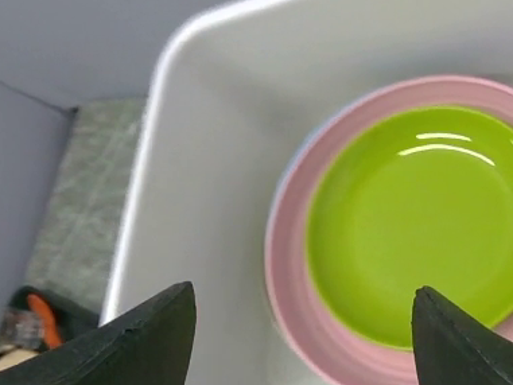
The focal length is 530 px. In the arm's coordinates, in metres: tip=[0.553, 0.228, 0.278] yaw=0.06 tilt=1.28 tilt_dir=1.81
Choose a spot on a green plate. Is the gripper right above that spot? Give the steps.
Green plate: pixel (438, 198)
Going straight down, the gripper lands at: (507, 370)
Error right in the picture: about -0.014 m
Error up in the picture: about 0.097 m
Picture right, in the arm's axes = (cos(yaw), sin(yaw)) = (cos(0.06), sin(0.06)) = (0.998, 0.060)
Picture up, in the arm's axes = (-sin(yaw), cos(yaw)) = (-0.060, 0.998)
Move = error right * picture right + error up * picture up = -0.014 * (0.998, 0.060) + 0.097 * (-0.060, 0.998) = (-0.020, 0.096) m
New position = tip + move = (0.553, 0.228) + (-0.020, 0.096) = (0.533, 0.324) m
Length of the move = sqrt((-0.020)^2 + 0.096^2) = 0.098 m
Lined up (within 0.02 m)? 0.098 >= 0.02, so no
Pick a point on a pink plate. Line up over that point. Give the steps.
Pink plate: pixel (376, 373)
Going straight down, the gripper lands at: (507, 370)
Error right in the picture: about -0.056 m
Error up in the picture: about -0.006 m
Picture right, in the arm's axes = (cos(yaw), sin(yaw)) = (cos(0.06), sin(0.06)) = (0.998, 0.060)
Picture up, in the arm's axes = (-sin(yaw), cos(yaw)) = (-0.060, 0.998)
Move = error right * picture right + error up * picture up = -0.056 * (0.998, 0.060) + (-0.006) * (-0.060, 0.998) = (-0.056, -0.009) m
New position = tip + move = (0.553, 0.228) + (-0.056, -0.009) = (0.497, 0.219) m
Length of the move = sqrt((-0.056)^2 + (-0.009)^2) = 0.057 m
Lined up before the move (within 0.02 m)? 0.057 >= 0.02, so no
